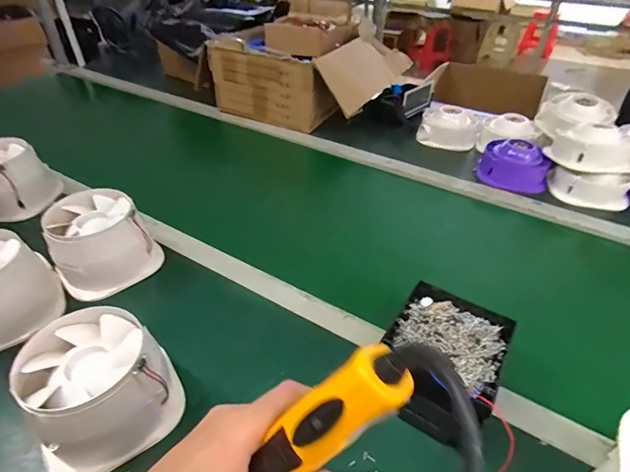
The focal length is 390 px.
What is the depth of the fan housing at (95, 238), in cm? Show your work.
Opposite edges: (74, 193), (123, 290)
Real span ≈ 16.1 cm
Span in pixels = √((123 − 74)² + (290 − 193)²) = 109 px
Distance from the camera = focal length × real span ÷ span in pixels = 390 × 16.1 ÷ 109 = 57.6 cm
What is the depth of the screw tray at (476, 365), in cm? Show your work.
Opposite edges: (468, 301), (414, 428)
Real span ≈ 15.6 cm
Span in pixels = √((468 − 414)² + (428 − 301)²) = 138 px
Distance from the camera = focal length × real span ÷ span in pixels = 390 × 15.6 ÷ 138 = 44.1 cm
